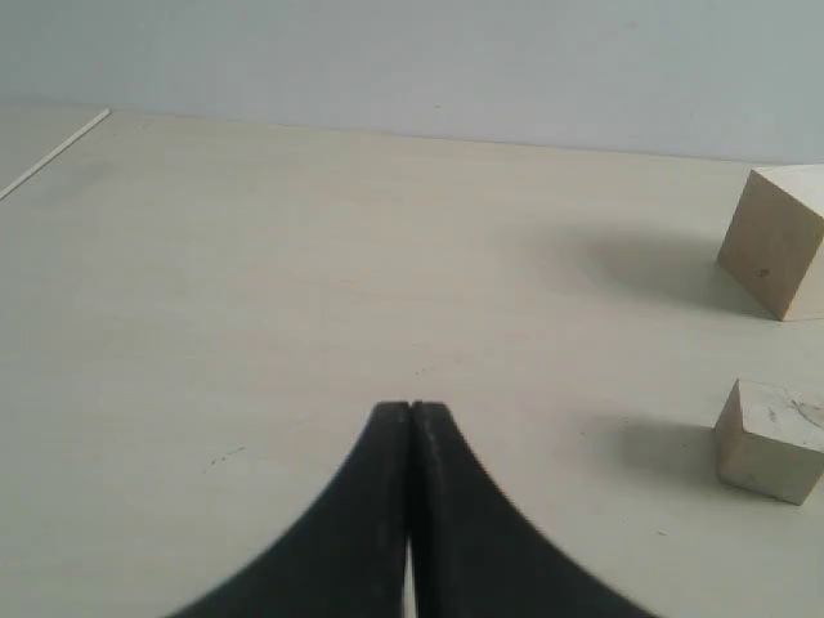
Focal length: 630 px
[request] Which edge of the photo, left or right, is the small cube seen at [767, 428] farther from?
[reply] left
[request] Zoomed in at the bottom of this image and scrolling up, which of the small cube seen at [767, 428] or the large pale wood cube seen at [770, 250] comes into view first?
[reply] the small cube
[request] To centre the large pale wood cube seen at [770, 250] in a zoomed-in view, which direction should the view window pan, left or right?
[reply] right
